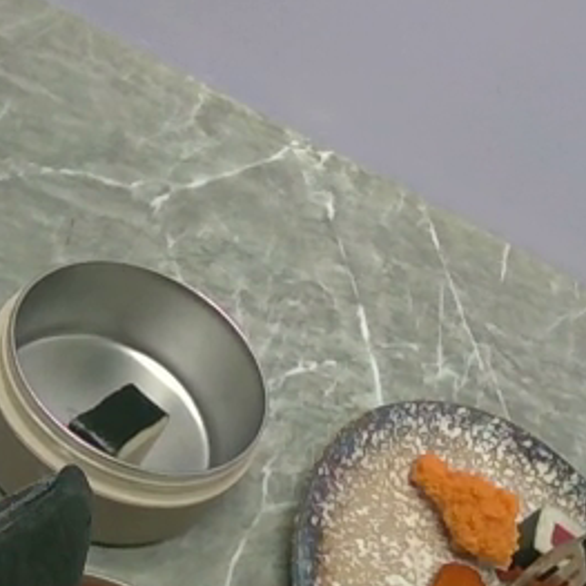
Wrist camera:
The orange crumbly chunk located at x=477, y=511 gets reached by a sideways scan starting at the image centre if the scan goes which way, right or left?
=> right
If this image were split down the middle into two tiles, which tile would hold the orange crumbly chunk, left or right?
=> right
